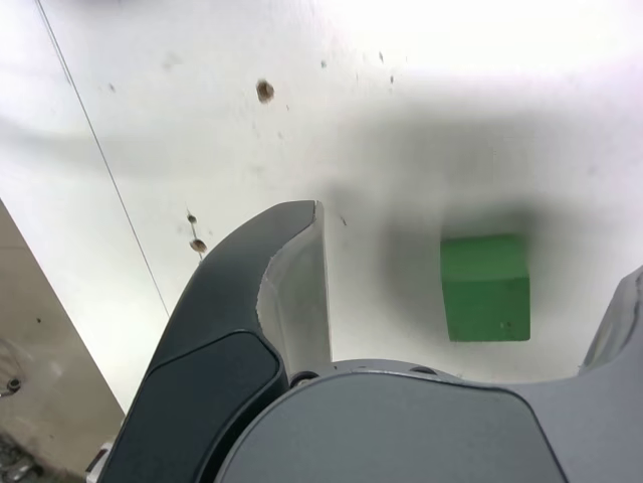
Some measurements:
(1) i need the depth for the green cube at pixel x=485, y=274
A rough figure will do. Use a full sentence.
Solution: The camera is separated from the green cube at pixel x=485, y=274 by 19 centimetres.
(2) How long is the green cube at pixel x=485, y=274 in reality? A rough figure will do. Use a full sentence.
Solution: End to end, the green cube at pixel x=485, y=274 spans about 6 centimetres.
